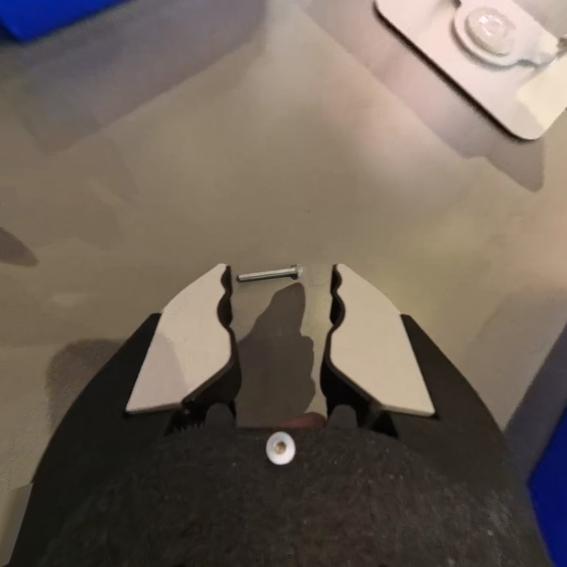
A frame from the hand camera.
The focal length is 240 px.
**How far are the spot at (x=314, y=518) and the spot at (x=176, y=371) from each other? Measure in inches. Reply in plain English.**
My estimate is 1.9 inches.

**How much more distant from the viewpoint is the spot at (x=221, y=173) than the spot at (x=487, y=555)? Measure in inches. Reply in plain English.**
Depth difference is 5.8 inches.

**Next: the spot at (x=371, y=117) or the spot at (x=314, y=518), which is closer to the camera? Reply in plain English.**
Closer: the spot at (x=314, y=518)

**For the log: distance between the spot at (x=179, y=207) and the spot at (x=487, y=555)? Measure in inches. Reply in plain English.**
About 7.9 inches.

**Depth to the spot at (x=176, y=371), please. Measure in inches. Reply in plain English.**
Roughly 2.7 inches.

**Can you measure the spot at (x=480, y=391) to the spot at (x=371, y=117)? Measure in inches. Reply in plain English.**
roughly 9.7 inches

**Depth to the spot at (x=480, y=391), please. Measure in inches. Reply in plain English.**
It's roughly 7.0 inches from the lens.

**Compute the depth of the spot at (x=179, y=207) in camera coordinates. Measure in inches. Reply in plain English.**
6.8 inches, roughly.

